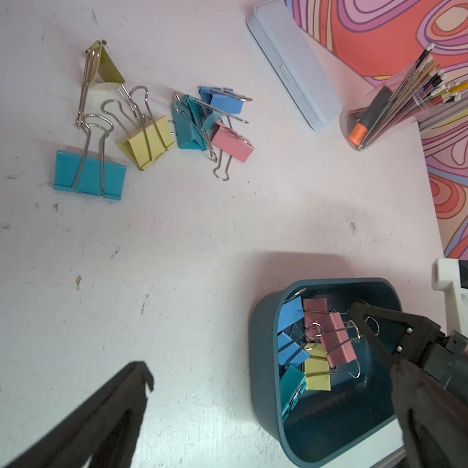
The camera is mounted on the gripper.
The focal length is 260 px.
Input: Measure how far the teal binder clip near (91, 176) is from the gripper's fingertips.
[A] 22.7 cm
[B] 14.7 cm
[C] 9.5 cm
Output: [A]
